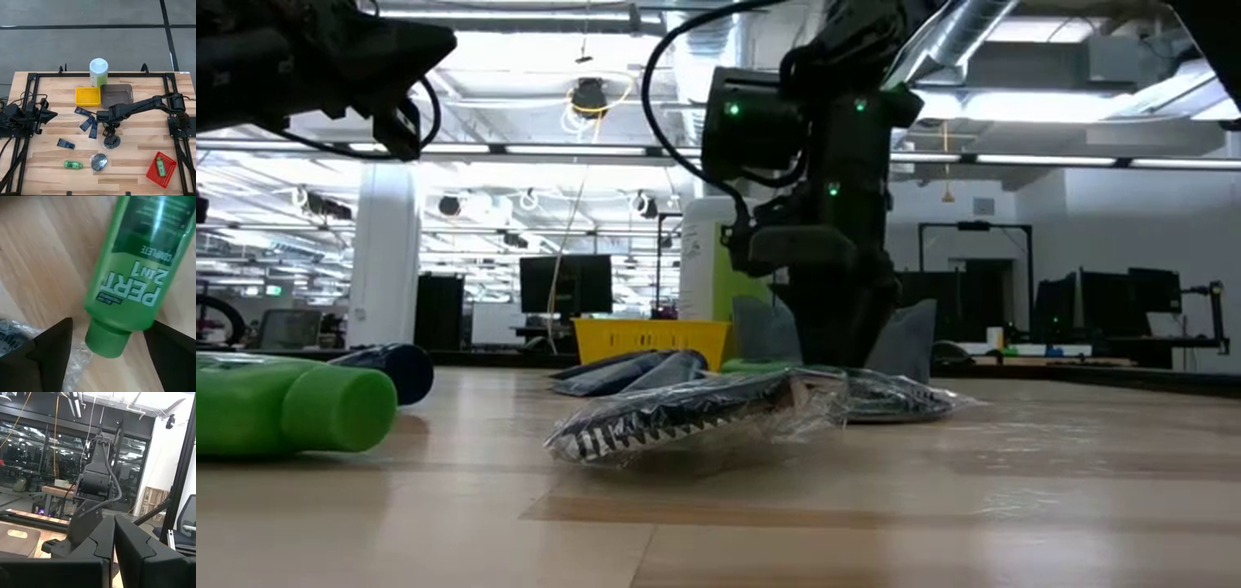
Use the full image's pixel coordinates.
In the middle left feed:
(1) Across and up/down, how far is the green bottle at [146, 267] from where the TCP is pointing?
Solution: Move 12 mm to the right and 41 mm up to align with the green bottle at [146, 267].
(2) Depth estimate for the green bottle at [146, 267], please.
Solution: Looks like 73 mm.
